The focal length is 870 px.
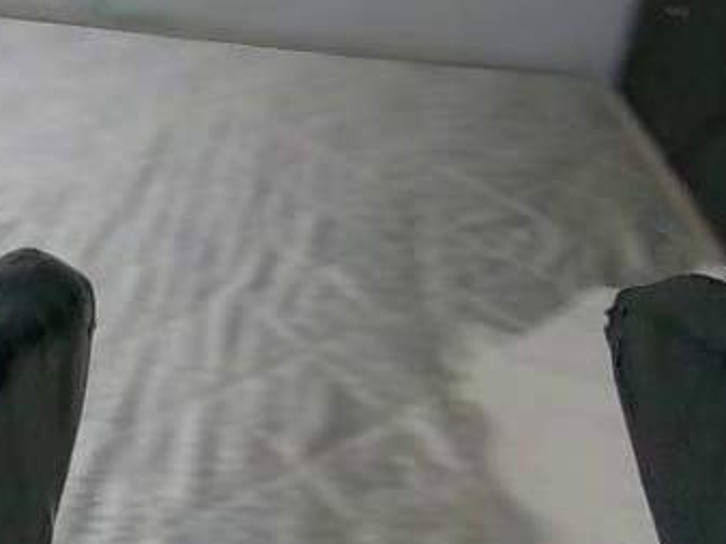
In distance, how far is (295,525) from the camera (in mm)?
587

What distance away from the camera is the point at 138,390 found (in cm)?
66.9

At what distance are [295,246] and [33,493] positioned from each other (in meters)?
0.792

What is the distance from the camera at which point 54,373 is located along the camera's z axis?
0.279ft

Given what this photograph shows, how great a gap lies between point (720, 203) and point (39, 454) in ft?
3.278

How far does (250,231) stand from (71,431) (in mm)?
797

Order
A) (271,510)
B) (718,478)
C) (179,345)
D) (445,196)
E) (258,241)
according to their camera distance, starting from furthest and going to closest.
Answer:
(445,196)
(258,241)
(179,345)
(271,510)
(718,478)

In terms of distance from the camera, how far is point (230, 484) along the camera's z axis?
0.607m

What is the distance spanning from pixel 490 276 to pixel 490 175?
0.216m

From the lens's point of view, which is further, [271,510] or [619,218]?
[619,218]

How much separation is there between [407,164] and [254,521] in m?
0.564

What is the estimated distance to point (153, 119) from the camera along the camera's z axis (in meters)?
1.074

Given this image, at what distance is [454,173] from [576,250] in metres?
0.185

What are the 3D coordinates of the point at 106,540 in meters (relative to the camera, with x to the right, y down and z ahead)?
(-0.165, 0.172, 0.550)

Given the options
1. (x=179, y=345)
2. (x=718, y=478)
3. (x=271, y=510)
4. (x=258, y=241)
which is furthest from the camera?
(x=258, y=241)

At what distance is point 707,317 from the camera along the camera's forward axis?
91 millimetres

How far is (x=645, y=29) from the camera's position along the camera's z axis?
1246 millimetres

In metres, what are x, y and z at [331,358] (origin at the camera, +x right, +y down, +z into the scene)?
(-0.028, 0.072, 0.737)

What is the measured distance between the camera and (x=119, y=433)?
629mm

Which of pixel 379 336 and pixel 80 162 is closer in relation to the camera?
pixel 379 336

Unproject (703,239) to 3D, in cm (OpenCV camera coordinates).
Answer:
(36.3, -3.5, 97.9)

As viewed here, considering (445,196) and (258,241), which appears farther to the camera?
(445,196)

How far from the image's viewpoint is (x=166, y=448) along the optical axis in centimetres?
62.5
